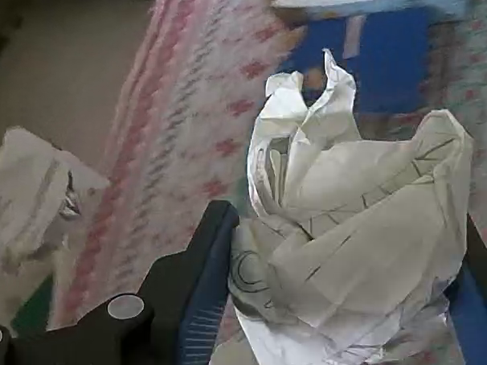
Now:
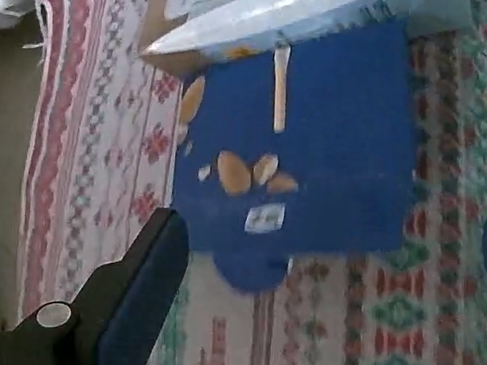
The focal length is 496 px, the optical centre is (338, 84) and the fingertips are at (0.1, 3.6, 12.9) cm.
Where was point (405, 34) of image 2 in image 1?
[428, 18]
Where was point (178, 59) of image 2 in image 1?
[291, 12]
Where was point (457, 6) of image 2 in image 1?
[458, 7]
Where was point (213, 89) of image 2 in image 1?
[310, 32]
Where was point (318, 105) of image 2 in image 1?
[374, 47]
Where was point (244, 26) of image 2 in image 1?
out of view
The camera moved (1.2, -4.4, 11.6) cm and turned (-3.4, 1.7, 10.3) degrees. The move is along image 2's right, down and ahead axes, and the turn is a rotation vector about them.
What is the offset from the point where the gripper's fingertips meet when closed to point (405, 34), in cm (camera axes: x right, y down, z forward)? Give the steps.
Match in image 1: (428, 18)
Lens distortion: small
Without the rotation = (428, 18) rotated by (3.4, -1.7, -10.3) degrees = (398, -26)
Parallax in y = -26 - 34 = -60 px
Pixels from centre = -26 - 84 = -110 px
Depth = (focal length * move down - pixels from centre * move ahead) / parallax = (496 * (-4.4) - (-110) * 11.6) / (-60) = (-2182.4 - (-1276)) / (-60) = -906.4 / (-60) = 15.1 cm
Right of the camera = (x - centre x) * depth / focal length = (405 - 338) * 15.1 / 496 = 2.0 cm
Down from the camera = (y - centre y) * depth / focal length = (34 - 84) * 15.1 / 496 = -1.5 cm
Offset = (right, down, depth) - fingertips = (2.0, -1.5, 15.1) - (0.1, 3.6, 12.9) = (1.9, -5.1, 2.2) cm
Is that point where the fingertips would close? no
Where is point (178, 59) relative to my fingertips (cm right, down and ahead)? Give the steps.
Match in image 1: (291, 12)
Lens distortion: small
Without the rotation = (291, 12) rotated by (3.4, -1.7, -10.3) degrees = (261, -7)
Parallax in x = 261 - 178 = 83 px
Pixels from centre = 261 - 338 = -77 px
Depth = (focal length * move right - pixels from centre * move ahead) / parallax = (496 * 1.2 - (-77) * 11.6) / 83 = (595.2 - (-893.2)) / 83 = 1488.4 / 83 = 17.9 cm
Right of the camera: about -6.0 cm
Down from the camera: about -0.9 cm
Offset = (right, down, depth) - fingertips = (-6.0, -0.9, 17.9) - (0.1, 3.6, 12.9) = (-6.1, -4.5, 5.0) cm
Is that point where the fingertips would close? no
